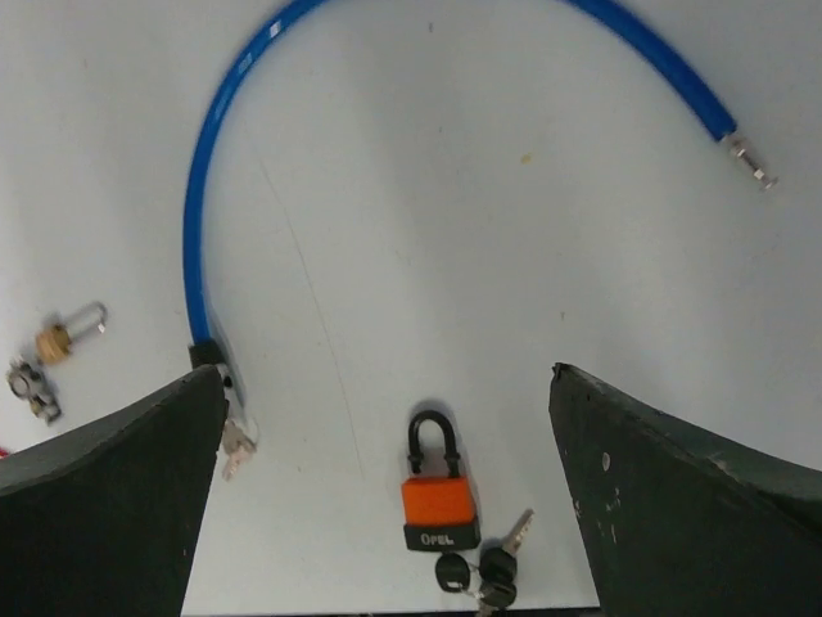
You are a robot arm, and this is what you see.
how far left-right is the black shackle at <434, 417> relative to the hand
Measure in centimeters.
Centering the tool tip on the black shackle at <434, 417> calls for a sideways translation of 2.9 cm right.
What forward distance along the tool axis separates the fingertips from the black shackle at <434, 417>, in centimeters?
The fingertips would draw even with the black shackle at <434, 417> after a forward move of 8.6 cm.
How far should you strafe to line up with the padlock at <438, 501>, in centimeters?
To be in line with the padlock at <438, 501>, the fingertips should slide 3.1 cm right.
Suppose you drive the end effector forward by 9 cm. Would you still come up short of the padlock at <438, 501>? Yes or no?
no
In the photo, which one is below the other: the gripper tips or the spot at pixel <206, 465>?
The spot at pixel <206, 465> appears below the gripper tips in the photo.
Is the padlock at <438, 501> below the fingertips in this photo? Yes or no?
Yes.
